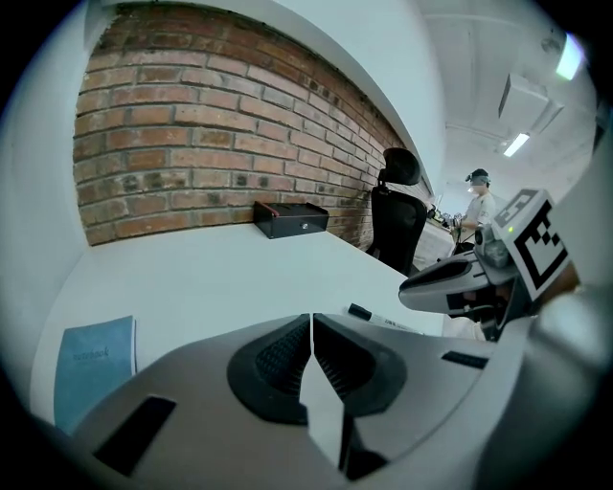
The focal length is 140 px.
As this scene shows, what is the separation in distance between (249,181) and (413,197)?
68.2 centimetres

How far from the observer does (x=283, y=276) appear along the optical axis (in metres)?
0.288

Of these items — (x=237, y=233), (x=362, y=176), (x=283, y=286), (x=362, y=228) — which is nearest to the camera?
(x=283, y=286)

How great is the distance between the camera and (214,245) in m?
0.326

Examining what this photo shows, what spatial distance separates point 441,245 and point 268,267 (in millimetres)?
1610

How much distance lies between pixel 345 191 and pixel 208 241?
2.317ft

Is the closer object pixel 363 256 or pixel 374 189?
pixel 363 256

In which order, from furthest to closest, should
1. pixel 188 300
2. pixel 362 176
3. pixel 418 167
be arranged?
pixel 362 176
pixel 418 167
pixel 188 300

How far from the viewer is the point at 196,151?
29.4 centimetres

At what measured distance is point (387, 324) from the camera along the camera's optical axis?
215 mm

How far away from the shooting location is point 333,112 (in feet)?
1.635

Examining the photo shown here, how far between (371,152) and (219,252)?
967mm

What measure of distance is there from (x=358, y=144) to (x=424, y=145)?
3.311 ft

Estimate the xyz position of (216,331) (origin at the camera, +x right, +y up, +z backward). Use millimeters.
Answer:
(-121, -116, -154)

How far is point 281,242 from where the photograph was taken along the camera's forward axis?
0.416m

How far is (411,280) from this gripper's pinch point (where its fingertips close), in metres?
0.139

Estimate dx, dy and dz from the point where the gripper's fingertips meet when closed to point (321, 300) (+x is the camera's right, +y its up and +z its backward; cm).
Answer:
(1.4, -5.0, -13.7)

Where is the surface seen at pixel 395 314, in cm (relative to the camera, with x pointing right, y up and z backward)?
(16.7, -13.9, -24.2)

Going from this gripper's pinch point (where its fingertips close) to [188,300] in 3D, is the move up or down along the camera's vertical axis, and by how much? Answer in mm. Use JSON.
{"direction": "down", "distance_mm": 36}

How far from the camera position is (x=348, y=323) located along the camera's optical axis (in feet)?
0.283

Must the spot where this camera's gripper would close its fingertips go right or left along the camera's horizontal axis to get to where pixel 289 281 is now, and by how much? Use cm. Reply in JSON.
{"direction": "left", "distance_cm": 4.6}

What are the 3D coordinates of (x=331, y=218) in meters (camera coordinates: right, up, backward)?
(0.128, 0.139, -0.804)

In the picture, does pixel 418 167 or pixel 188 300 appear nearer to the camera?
pixel 188 300

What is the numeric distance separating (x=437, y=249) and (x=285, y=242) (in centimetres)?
154.4

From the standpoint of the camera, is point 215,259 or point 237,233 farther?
point 237,233

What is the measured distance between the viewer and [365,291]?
0.291m

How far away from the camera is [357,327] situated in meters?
0.079
